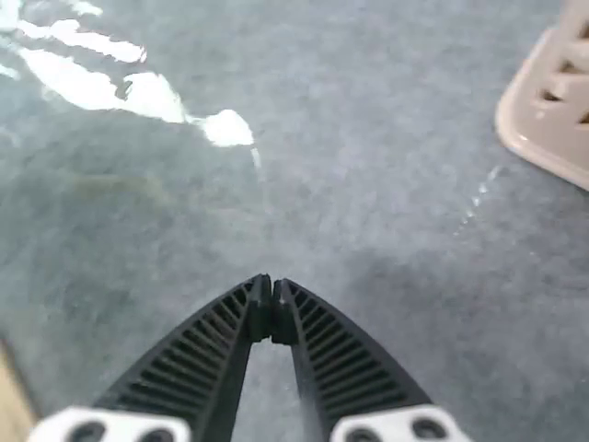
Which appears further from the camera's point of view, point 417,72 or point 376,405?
point 417,72

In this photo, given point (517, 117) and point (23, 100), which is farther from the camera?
point (23, 100)

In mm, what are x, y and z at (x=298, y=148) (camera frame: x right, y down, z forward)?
(-2, -32, 184)

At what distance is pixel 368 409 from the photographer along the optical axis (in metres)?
0.082

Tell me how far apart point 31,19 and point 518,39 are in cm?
25.3

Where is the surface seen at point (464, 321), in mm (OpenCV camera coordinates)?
(59, 37, 154)

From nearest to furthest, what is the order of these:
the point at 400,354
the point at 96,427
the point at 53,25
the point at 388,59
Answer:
the point at 96,427 → the point at 400,354 → the point at 388,59 → the point at 53,25

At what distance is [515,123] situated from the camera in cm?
16.1

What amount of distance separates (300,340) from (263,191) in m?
0.091

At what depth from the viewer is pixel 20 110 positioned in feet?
0.705

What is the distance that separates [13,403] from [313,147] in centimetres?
16.6

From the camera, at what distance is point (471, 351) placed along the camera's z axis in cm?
15.1

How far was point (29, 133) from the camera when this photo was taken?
0.210 meters

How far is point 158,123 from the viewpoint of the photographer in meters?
0.199

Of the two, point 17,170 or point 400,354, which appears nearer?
point 400,354

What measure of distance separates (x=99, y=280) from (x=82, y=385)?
43 millimetres

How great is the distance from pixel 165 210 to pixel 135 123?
0.049m

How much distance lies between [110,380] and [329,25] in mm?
185

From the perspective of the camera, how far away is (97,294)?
18.1cm

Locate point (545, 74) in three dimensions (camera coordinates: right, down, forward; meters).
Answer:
(0.076, -0.046, 0.131)

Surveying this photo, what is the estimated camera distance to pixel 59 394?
0.172 metres

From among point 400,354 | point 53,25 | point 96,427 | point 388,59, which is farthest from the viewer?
point 53,25

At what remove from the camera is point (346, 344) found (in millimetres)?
99
